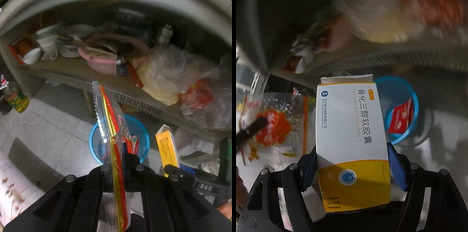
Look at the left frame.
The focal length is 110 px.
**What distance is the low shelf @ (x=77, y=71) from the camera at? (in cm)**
41.4 centimetres.

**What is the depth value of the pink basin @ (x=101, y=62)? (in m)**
0.314 metres, roughly.

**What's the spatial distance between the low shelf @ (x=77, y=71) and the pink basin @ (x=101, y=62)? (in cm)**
15.5 centimetres

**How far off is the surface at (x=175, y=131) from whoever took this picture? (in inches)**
I'd say 24.0 inches.

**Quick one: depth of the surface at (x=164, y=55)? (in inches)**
I'd say 10.8 inches.

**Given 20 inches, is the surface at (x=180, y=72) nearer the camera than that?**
yes

